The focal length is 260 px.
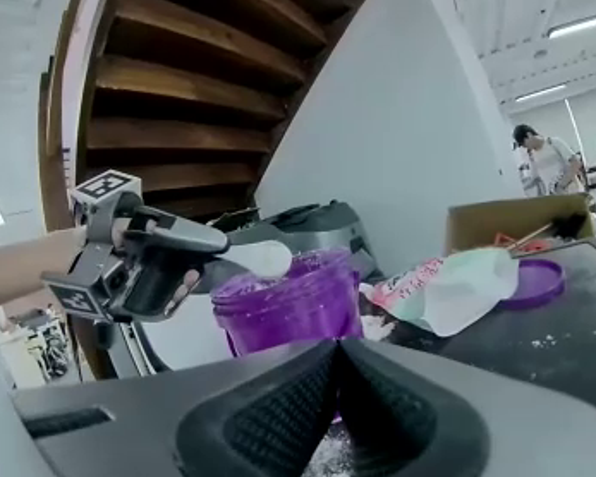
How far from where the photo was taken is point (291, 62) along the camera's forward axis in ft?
4.667

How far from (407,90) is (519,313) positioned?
140.9cm

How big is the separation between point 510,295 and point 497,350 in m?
0.127

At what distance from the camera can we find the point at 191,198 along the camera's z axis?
6.020 feet

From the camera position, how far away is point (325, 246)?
3.883 ft

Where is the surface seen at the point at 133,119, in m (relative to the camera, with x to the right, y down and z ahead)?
(-0.840, -0.564, 1.136)

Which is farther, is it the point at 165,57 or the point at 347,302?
the point at 165,57

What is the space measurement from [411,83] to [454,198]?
28.40 inches

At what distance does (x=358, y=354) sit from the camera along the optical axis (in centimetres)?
9.8

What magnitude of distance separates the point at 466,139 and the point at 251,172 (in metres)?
1.545

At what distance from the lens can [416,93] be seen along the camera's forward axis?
1.230m

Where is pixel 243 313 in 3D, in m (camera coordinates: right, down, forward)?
(-0.052, 0.069, 0.241)

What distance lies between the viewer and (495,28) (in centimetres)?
188.4

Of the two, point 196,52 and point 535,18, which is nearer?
point 196,52

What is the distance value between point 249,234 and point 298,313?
491 millimetres

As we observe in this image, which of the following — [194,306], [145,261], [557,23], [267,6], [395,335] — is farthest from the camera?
[557,23]

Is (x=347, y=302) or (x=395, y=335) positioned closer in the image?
(x=347, y=302)

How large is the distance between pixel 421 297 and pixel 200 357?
0.495m

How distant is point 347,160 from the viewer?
156.2 centimetres

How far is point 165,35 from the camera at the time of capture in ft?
2.777

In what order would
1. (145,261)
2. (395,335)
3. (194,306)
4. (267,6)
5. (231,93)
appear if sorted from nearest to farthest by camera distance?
(145,261)
(395,335)
(194,306)
(267,6)
(231,93)

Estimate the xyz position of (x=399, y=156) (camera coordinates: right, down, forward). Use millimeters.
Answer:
(586, -477, 1382)

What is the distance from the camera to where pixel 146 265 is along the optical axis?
0.845ft
